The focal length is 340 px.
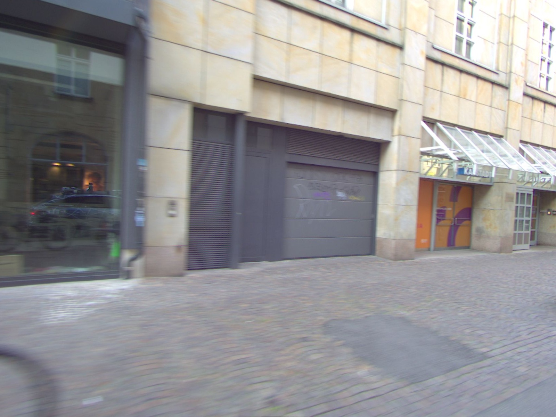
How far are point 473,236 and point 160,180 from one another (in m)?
11.4

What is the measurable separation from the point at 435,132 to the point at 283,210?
214 inches

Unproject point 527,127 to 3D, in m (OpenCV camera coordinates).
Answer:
(9.18, -2.87, 12.76)

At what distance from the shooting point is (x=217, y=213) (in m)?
6.98

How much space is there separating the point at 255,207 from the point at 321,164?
85.0 inches

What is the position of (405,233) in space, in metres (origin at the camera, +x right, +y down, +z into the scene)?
(3.50, 0.66, 9.46)

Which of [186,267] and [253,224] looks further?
[253,224]

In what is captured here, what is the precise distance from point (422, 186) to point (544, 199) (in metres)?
7.94

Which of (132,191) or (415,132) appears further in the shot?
(415,132)

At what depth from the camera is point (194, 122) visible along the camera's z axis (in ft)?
22.0

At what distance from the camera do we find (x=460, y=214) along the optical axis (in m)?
12.5

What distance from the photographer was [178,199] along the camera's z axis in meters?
6.22

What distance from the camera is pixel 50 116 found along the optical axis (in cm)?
1102

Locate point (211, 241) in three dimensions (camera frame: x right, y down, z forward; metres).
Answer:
(-1.36, 0.64, 6.96)

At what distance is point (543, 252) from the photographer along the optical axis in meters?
12.3

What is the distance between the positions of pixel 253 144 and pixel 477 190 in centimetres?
913

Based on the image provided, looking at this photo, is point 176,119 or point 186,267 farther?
point 186,267

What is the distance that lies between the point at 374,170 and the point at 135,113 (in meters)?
6.57

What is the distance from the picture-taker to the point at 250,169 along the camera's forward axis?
7723 mm

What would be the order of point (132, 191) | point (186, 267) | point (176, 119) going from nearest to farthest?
point (132, 191), point (176, 119), point (186, 267)

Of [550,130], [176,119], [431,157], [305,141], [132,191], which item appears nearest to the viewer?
[132,191]

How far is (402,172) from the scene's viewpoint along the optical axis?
9.29 metres

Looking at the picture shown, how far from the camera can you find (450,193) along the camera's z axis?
39.9 feet
